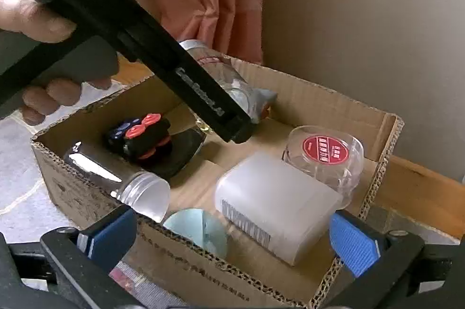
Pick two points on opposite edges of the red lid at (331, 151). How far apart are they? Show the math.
Physical size ≈ 4.6 cm
Edge pixels: (301, 143), (349, 156)
Apparent size = √((349 - 301)² + (156 - 143)²) = 50 px
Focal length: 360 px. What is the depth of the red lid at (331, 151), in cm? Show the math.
Depth = focal length · physical size / apparent size = 360 · 4.6 / 50 = 33.1 cm
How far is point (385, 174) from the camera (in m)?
0.376
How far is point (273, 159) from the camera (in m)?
0.292
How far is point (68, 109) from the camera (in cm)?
42.9
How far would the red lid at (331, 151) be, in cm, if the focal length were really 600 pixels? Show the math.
Depth = focal length · physical size / apparent size = 600 · 4.6 / 50 = 55.2 cm
